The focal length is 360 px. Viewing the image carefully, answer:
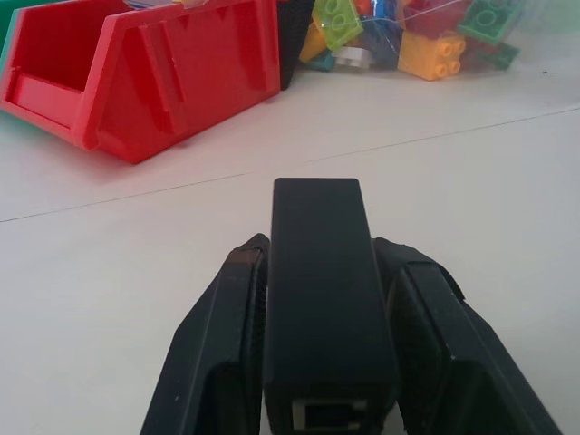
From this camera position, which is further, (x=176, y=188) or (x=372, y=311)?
(x=176, y=188)

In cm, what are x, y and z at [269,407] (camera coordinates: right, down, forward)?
(-0.3, 3.2, 6.1)

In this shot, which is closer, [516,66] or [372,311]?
[372,311]

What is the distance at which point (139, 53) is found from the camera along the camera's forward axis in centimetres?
19.5

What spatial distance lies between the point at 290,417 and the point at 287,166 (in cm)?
16.4

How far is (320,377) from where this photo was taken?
0.058 meters

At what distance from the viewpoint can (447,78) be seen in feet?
0.980

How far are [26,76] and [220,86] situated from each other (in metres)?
0.128

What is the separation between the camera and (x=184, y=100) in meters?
0.228

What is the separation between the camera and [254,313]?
0.216ft

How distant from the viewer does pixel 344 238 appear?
76 mm

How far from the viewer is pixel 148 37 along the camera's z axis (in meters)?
0.195

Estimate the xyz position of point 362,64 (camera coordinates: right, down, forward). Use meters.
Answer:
(0.065, -0.137, 0.315)

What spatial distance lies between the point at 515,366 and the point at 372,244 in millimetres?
32

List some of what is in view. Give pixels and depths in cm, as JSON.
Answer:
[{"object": "small black box", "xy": [323, 300], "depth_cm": 6.5}]

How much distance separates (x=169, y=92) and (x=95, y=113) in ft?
0.155

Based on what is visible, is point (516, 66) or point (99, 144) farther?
point (516, 66)

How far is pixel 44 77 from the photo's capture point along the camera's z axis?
0.257 metres
